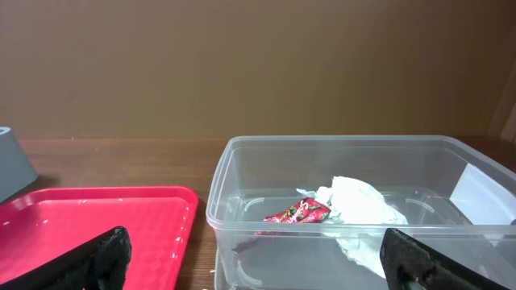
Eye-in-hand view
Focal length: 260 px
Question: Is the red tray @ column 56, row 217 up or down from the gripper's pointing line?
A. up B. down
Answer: B.

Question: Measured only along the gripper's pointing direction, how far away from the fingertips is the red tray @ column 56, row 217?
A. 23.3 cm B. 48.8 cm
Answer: A.

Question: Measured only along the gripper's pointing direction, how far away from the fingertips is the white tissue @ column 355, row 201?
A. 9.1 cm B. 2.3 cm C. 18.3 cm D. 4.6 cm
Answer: C.

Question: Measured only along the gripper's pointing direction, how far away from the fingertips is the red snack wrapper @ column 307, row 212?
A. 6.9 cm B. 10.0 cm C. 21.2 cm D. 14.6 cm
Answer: C.

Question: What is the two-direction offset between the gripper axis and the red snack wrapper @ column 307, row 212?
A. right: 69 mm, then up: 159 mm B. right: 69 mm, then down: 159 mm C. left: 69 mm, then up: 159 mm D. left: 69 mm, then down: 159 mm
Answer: B.

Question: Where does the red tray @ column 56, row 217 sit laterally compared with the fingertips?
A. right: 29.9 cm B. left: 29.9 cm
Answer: B.

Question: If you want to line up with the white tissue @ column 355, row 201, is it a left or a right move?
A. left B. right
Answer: B.

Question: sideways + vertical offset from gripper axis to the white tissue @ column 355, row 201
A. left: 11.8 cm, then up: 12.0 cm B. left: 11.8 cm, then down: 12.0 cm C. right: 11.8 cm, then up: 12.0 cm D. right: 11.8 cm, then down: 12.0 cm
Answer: D.

